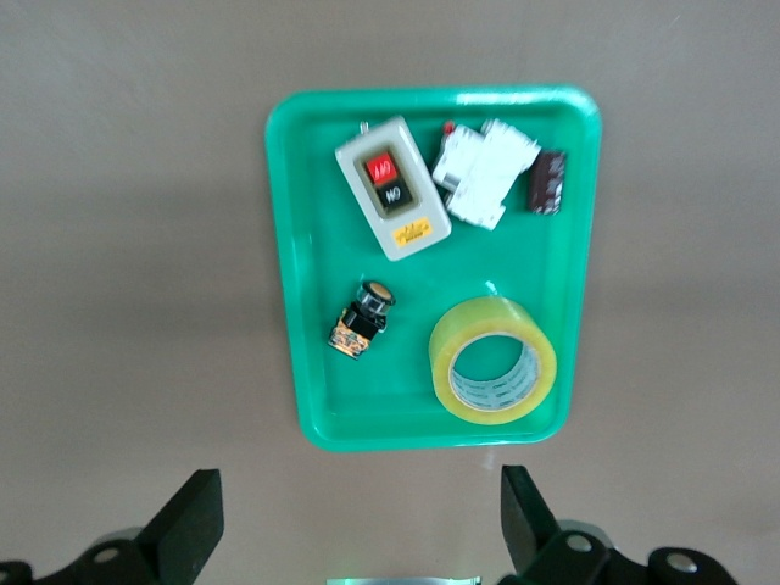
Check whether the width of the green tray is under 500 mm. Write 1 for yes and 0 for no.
1
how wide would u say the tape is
108 mm.
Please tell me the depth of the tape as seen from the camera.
446 mm.
